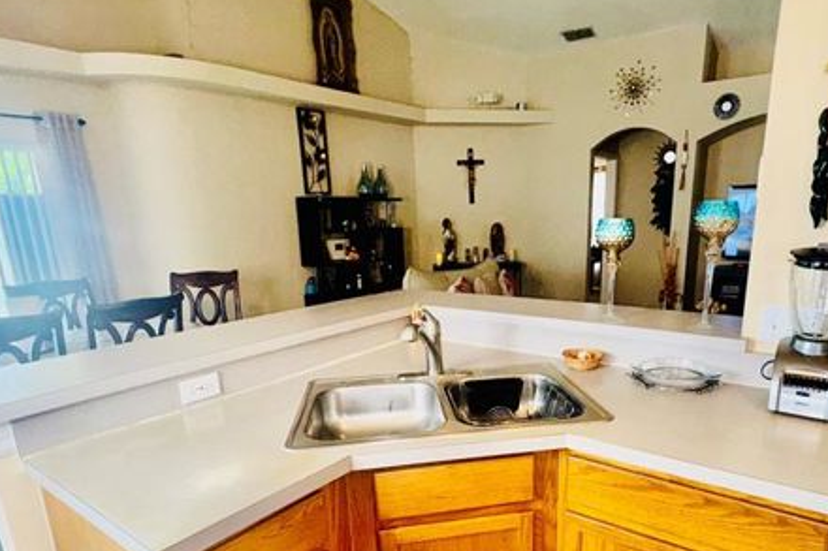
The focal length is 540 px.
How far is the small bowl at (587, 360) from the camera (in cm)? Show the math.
Endpoints: (561, 356), (606, 358)
Actual span ≈ 16.0 cm
Apparent span = √((606 − 561)² + (358 − 356)²) = 45 px
Distance = focal length × actual span / apparent span = 540 × 16.0 / 45 = 192.0 cm
